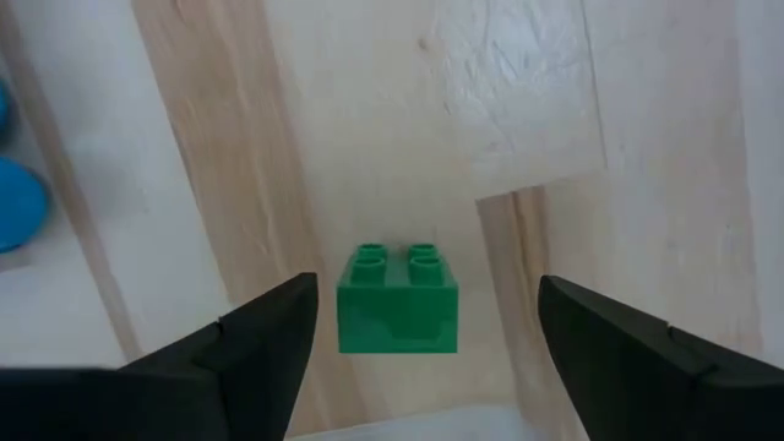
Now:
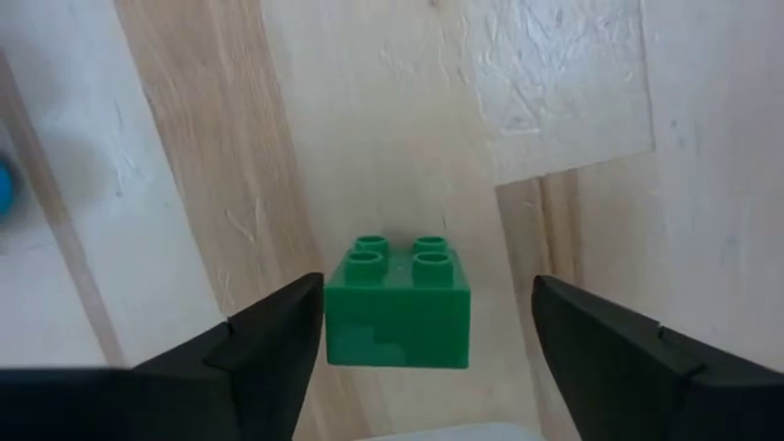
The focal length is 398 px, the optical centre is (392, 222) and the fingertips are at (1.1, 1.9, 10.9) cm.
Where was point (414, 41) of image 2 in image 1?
[407, 78]
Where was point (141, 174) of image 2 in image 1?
[164, 192]
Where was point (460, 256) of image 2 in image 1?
[448, 259]
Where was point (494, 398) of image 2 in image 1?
[479, 380]
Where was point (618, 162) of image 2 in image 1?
[577, 178]
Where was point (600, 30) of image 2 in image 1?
[560, 71]
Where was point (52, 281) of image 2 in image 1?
[76, 286]
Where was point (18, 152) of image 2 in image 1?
[51, 172]
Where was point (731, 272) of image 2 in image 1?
[671, 271]
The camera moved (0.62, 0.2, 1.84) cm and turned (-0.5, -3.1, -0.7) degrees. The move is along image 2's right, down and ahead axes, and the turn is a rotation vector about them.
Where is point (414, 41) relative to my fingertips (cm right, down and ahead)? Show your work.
Same point in image 1: (407, 78)
Lens distortion: small
Without the rotation = (407, 78) rotated by (0.5, 3.1, 0.7) degrees = (431, 74)
Parallax in y = 74 − 41 = 33 px
Pixels from centre = 74 − 222 = -148 px
Depth = (focal length × move down − pixels from centre × move ahead) / parallax = (398 × 0.2 − (-148) × 1.84) / 33 = (79.6 − (-272.32)) / 33 = 351.92 / 33 = 10.7 cm
Right of the camera = (x − centre x) × depth / focal length = (414 − 392) × 10.7 / 398 = 0.6 cm
Down from the camera = (y − centre y) × depth / focal length = (41 − 222) × 10.7 / 398 = -4.9 cm
Offset = (right, down, depth) − fingertips = (0.6, -4.9, 10.7) − (1.1, 1.9, 10.9) = (-0.5, -6.8, -0.2) cm
Between the fingers? no
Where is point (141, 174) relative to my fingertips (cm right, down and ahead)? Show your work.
Same point in image 1: (164, 192)
Lens distortion: small
Without the rotation = (164, 192) rotated by (0.5, 3.1, 0.7) degrees = (192, 187)
Parallax in x = 192 − 141 = 51 px
Pixels from centre = 192 − 392 = -200 px
Depth = (focal length × move right − pixels from centre × move ahead) / parallax = (398 × 0.62 − (-200) × 1.84) / 51 = (246.76 − (-368)) / 51 = 614.76 / 51 = 12.1 cm
Right of the camera = (x − centre x) × depth / focal length = (141 − 392) × 12.1 / 398 = -7.6 cm
Down from the camera = (y − centre y) × depth / focal length = (174 − 222) × 12.1 / 398 = -1.5 cm
Offset = (right, down, depth) − fingertips = (-7.6, -1.5, 12.1) − (1.1, 1.9, 10.9) = (-8.7, -3.4, 1.2) cm
Between the fingers? no
